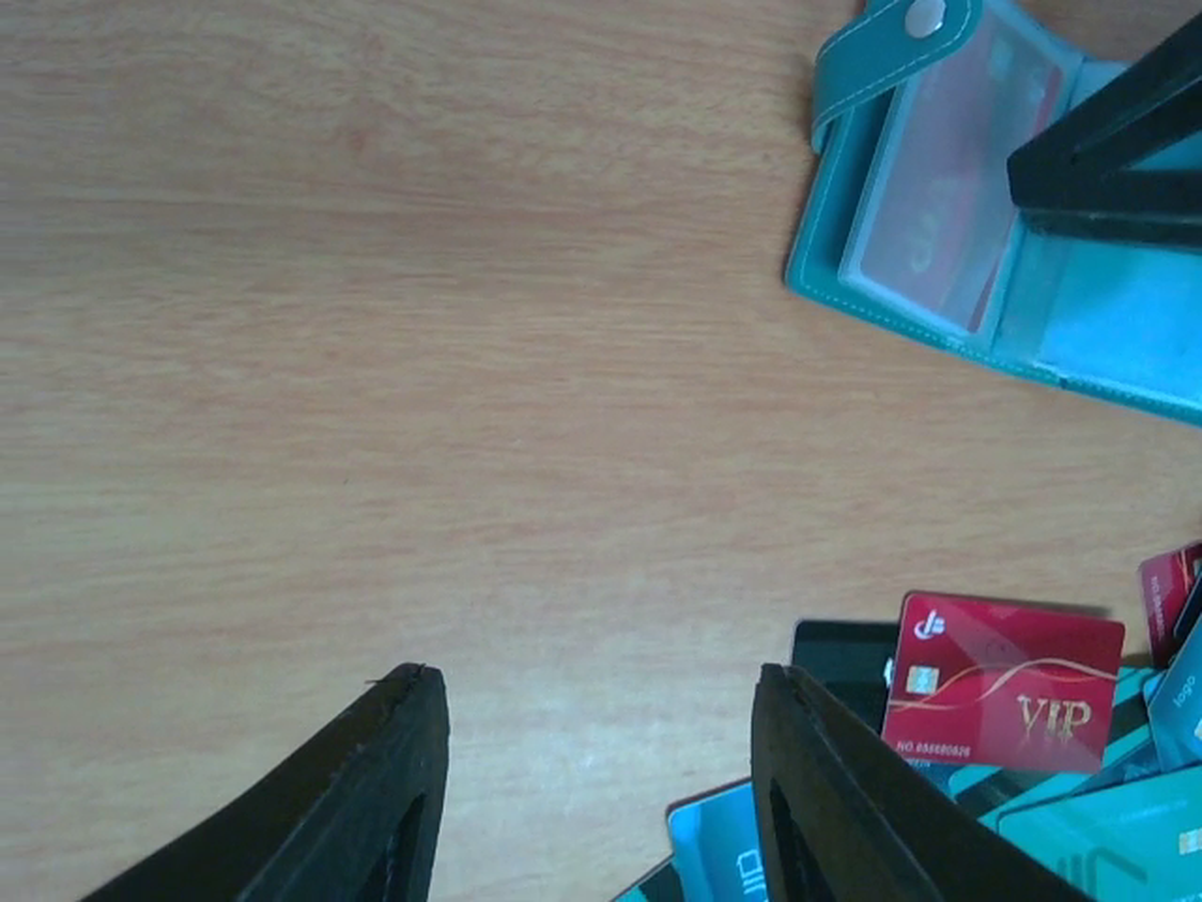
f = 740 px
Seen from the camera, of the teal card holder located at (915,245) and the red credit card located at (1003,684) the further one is the red credit card.
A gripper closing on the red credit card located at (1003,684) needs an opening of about 5.4 cm.
